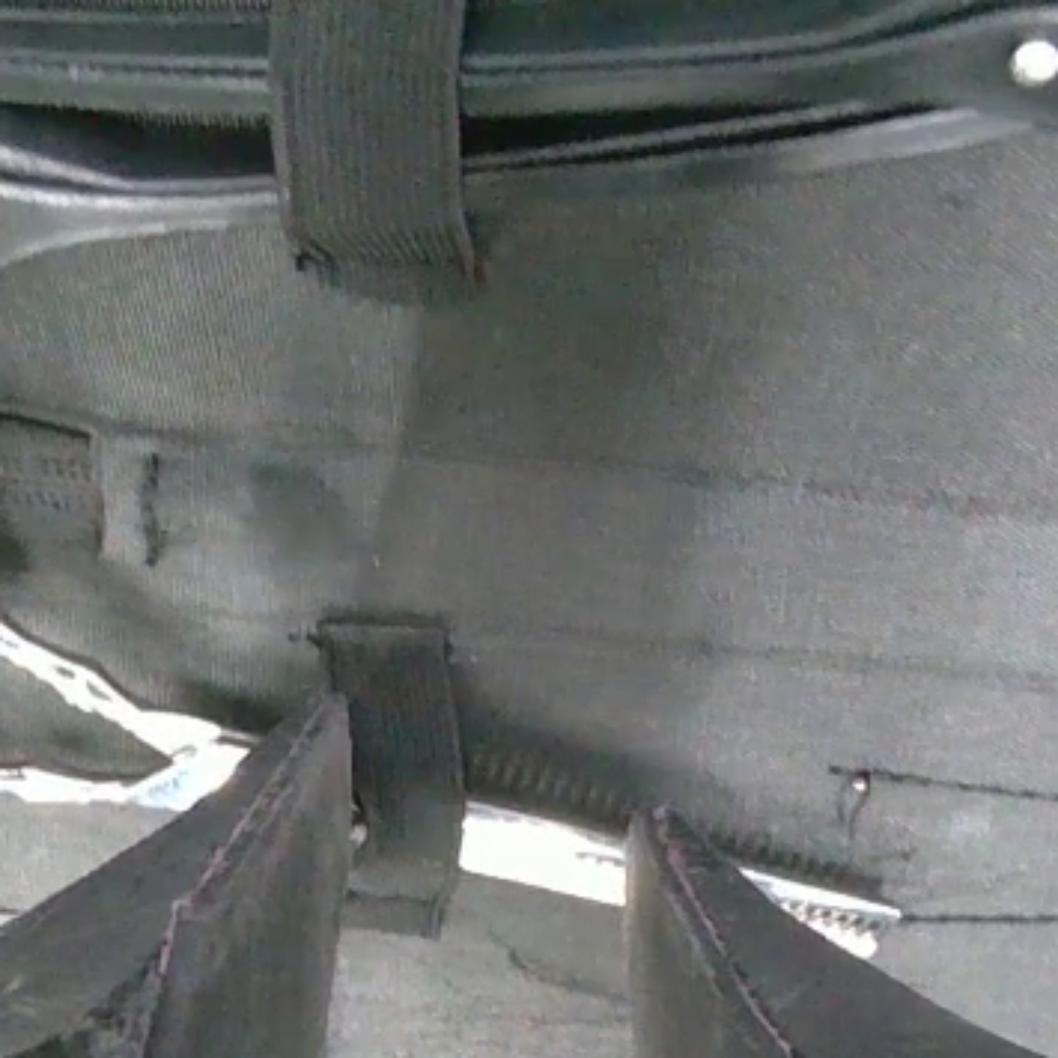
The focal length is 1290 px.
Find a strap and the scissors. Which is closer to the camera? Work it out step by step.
Strap: pixel (356, 141), depth: about 10.9 cm
Scissors: pixel (531, 850), depth: about 16.6 cm
Comparison: 10.9 < 16.6
Closer: strap
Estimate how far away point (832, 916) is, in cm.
16.7
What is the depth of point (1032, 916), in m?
0.170
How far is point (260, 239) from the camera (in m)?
0.139
